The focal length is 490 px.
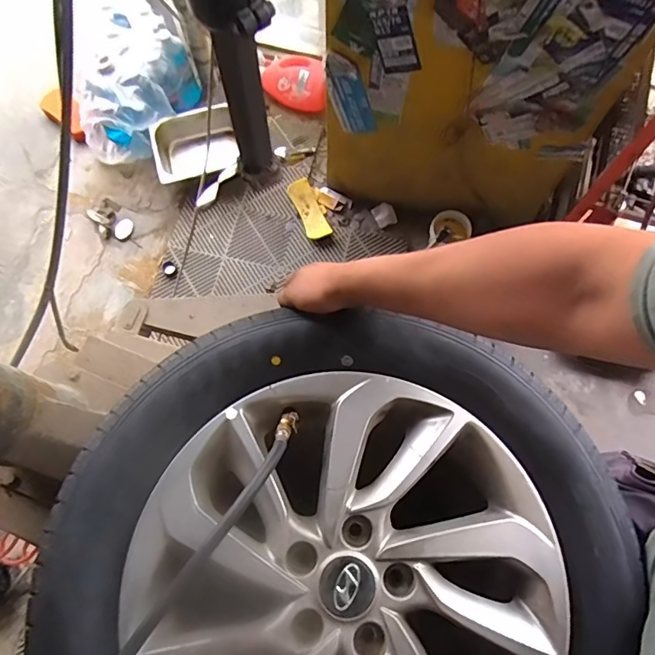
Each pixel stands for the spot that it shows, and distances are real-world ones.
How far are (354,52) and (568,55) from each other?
477mm

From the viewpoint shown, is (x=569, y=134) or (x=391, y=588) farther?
(x=569, y=134)

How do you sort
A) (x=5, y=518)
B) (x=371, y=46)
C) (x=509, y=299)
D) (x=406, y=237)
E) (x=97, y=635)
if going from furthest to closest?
(x=406, y=237) → (x=371, y=46) → (x=5, y=518) → (x=97, y=635) → (x=509, y=299)

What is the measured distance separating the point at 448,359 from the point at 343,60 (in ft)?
3.13

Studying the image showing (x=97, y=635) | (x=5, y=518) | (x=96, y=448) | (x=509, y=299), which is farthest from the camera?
(x=5, y=518)

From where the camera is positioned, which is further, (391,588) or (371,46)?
(371,46)

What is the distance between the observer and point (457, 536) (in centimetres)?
50.9

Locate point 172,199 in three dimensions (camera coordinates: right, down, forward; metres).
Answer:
(-0.536, -0.443, 1.713)

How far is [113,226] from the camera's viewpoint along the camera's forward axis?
1.66 meters

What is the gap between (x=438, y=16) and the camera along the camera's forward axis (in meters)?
1.06

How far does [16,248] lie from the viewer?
1.69m

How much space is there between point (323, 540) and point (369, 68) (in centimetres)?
111.4

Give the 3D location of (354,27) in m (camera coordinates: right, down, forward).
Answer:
(0.064, -0.691, 1.139)

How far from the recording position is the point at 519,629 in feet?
1.62

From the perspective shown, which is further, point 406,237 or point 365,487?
point 406,237

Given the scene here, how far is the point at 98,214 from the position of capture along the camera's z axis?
1694 millimetres

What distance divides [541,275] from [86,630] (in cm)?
53.0

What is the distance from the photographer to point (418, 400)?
556mm

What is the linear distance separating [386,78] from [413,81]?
71 mm

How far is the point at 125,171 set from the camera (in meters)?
1.77

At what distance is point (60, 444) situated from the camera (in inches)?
31.24

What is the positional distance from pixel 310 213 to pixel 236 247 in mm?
268

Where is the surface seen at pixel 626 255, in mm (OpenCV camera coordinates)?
(198, -47, 319)
